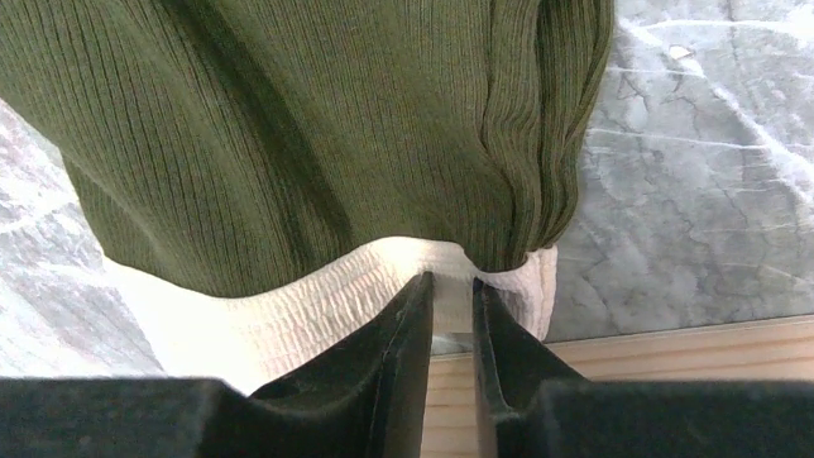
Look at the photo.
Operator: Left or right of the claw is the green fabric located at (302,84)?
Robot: left
